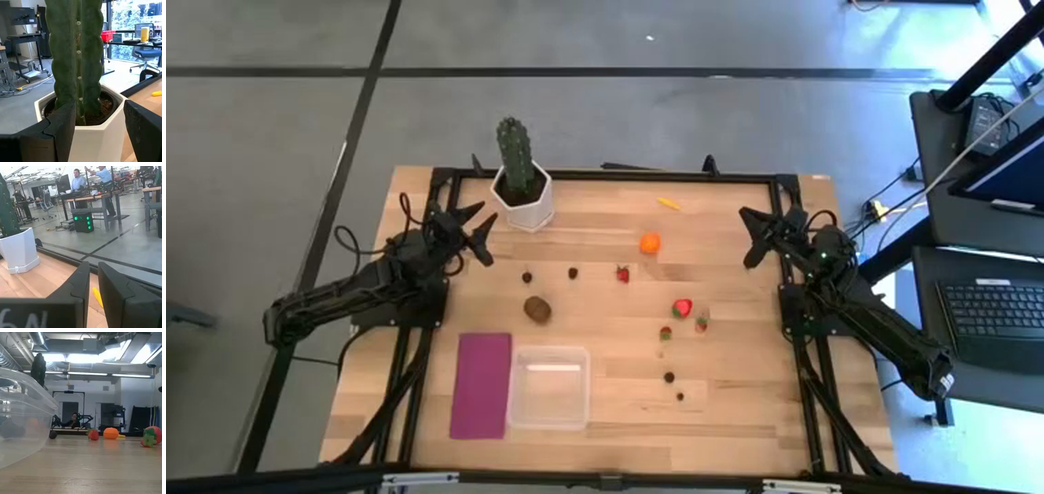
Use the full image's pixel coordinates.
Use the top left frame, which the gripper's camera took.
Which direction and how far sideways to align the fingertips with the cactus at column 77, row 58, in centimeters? Left: 2.3 cm
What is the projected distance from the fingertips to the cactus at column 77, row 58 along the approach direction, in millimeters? About 76 mm
